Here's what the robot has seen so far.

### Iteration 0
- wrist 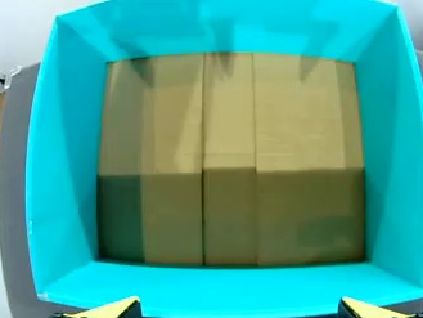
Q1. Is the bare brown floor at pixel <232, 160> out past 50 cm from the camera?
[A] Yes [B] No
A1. B


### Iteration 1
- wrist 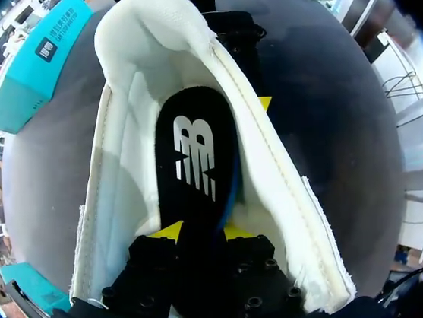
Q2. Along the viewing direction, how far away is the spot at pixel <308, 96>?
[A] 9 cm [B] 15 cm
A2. B


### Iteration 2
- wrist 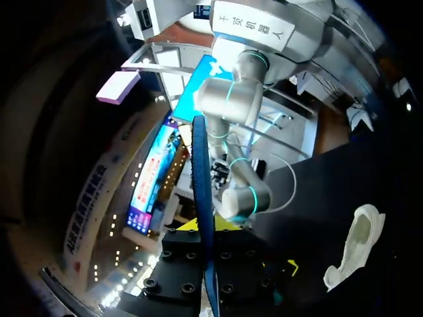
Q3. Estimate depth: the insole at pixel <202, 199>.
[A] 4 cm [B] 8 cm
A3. B

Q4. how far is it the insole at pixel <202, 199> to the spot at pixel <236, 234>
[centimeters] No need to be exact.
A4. 3 cm.

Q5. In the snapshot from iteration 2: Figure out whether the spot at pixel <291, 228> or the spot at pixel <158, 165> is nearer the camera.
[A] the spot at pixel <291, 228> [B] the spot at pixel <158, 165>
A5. A

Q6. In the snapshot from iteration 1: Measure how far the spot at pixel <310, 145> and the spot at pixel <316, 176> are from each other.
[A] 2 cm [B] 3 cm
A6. B

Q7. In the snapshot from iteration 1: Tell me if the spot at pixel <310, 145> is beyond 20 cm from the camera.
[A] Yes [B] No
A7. B

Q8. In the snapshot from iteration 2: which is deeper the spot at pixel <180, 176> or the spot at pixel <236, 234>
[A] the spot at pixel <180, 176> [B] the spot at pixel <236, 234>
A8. A

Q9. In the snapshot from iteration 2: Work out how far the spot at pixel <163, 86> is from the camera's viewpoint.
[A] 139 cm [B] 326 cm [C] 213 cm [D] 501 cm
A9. B

